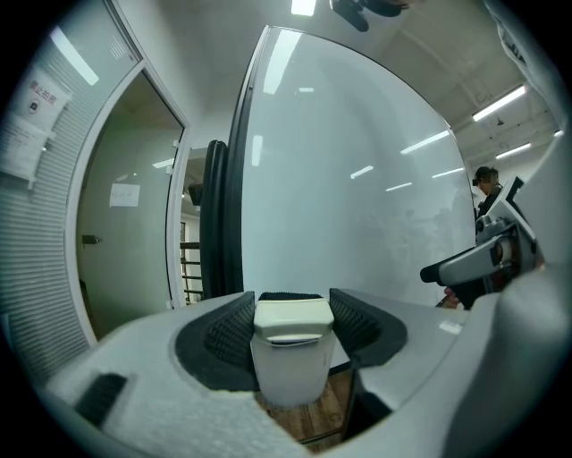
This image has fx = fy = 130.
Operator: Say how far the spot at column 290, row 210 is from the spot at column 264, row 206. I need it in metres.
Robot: 0.03 m
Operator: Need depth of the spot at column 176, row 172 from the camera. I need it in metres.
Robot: 1.13 m
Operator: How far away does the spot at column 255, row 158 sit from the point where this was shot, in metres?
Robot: 0.14 m
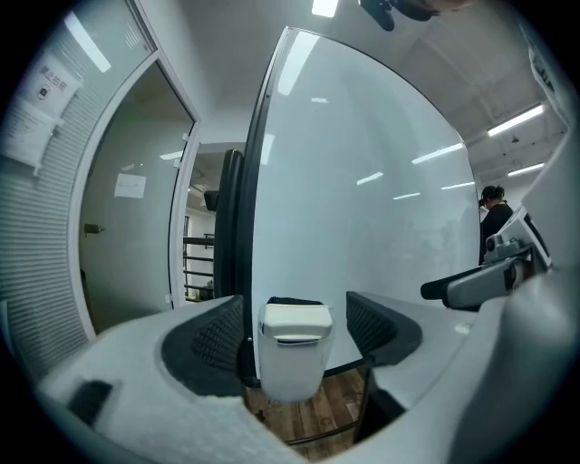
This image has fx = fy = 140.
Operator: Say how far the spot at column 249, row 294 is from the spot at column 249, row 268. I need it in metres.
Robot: 0.03 m
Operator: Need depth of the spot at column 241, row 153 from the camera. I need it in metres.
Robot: 0.14 m
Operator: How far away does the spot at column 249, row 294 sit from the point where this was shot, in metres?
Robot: 0.14 m
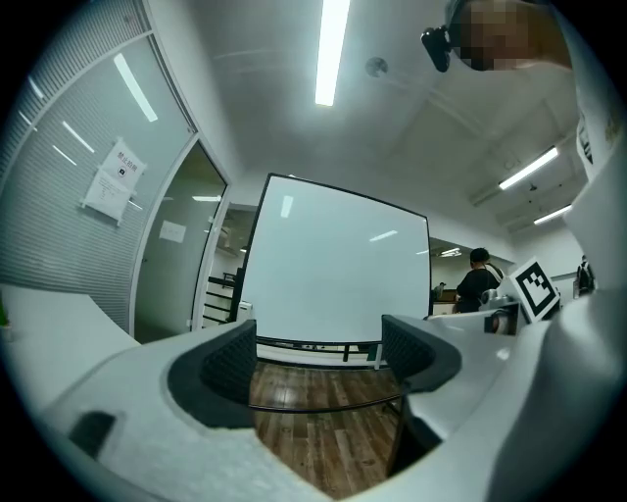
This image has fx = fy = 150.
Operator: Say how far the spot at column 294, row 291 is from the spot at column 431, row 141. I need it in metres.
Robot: 3.09 m
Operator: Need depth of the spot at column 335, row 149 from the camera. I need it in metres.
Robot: 2.28 m
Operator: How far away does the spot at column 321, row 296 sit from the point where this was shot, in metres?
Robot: 0.71 m
